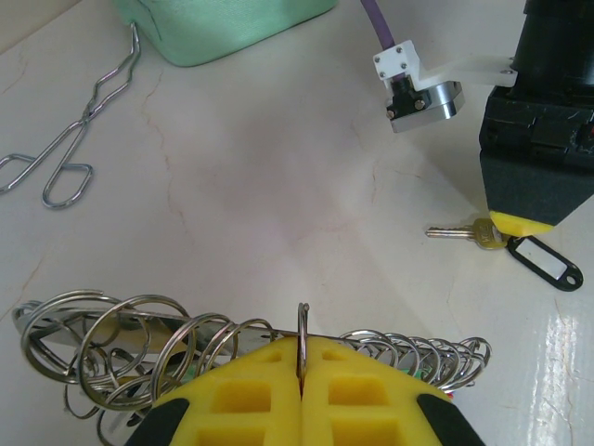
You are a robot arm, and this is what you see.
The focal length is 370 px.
Operator: Would a gripper nudging the black tag located at <546, 264> straight to the image's vertical midline push it left or right?
1) right
2) left
Robot: 2)
Operator: A stop to keep the key located at <464, 232> from being shoved away by the gripper should go on which side of the key located at <464, 232>, right or left, in the camera's view?
1) right
2) left
Robot: 1)
Operator: If the key located at <464, 232> were moved to the opposite side of the gripper, would it then be to the left of the gripper from the camera's view?
1) yes
2) no
Robot: 1)
